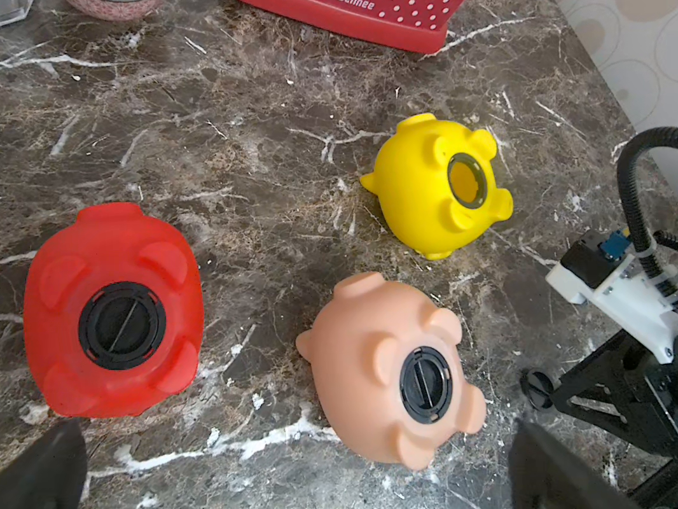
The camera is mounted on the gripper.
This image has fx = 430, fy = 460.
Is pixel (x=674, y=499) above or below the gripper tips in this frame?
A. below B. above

A. below

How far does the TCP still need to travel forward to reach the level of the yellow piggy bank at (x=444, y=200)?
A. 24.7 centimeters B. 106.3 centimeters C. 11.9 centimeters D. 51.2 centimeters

A. 24.7 centimeters

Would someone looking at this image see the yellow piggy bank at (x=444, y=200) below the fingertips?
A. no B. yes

A. no

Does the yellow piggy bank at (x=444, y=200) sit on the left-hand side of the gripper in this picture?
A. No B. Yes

A. No

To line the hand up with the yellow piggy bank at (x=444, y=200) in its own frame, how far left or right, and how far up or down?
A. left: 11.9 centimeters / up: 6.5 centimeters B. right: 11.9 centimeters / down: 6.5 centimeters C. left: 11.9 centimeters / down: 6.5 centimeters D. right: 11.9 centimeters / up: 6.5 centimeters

B. right: 11.9 centimeters / down: 6.5 centimeters

